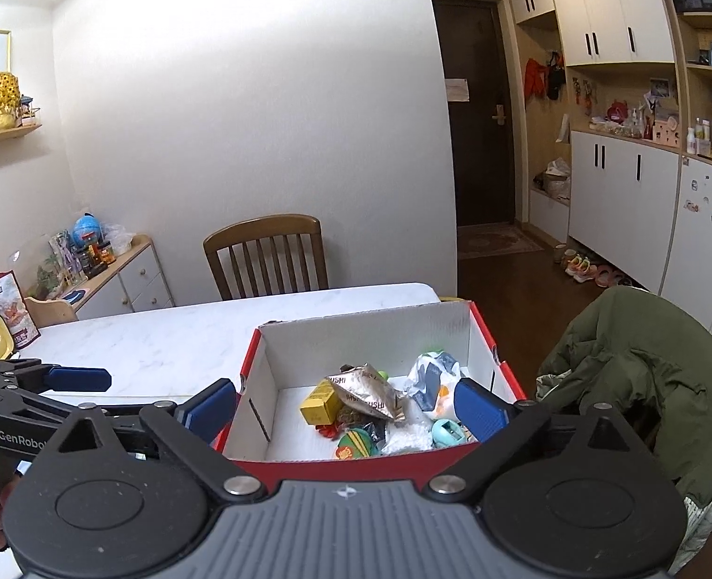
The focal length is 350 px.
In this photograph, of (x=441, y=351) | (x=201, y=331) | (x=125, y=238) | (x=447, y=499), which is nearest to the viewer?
(x=447, y=499)

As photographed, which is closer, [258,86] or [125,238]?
[258,86]

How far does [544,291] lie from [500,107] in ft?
5.59

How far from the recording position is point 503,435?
71 mm

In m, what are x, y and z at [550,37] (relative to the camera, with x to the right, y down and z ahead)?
(1.685, -2.173, 2.078)

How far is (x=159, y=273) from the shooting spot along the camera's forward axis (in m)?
1.36

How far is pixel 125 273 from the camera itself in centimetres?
110.6

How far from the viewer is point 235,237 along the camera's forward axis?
1.24 m

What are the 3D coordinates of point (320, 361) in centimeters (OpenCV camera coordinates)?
(-4.8, 9.7, 46.5)

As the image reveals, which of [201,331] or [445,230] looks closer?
[201,331]

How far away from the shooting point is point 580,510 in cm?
4.2

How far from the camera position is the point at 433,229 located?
4.622ft

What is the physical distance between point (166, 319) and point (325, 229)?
79.1cm

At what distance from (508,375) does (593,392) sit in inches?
18.29

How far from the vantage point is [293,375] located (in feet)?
1.55

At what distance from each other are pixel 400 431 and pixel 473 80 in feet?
9.92

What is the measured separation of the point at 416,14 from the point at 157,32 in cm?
101.4

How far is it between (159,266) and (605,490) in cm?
162.5

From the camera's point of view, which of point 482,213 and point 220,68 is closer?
point 220,68

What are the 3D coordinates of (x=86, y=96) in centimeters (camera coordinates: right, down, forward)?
(-115.2, -84.8, 99.9)

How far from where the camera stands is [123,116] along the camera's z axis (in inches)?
42.47

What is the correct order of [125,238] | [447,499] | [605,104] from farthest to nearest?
1. [605,104]
2. [125,238]
3. [447,499]

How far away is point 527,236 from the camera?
9.017 ft
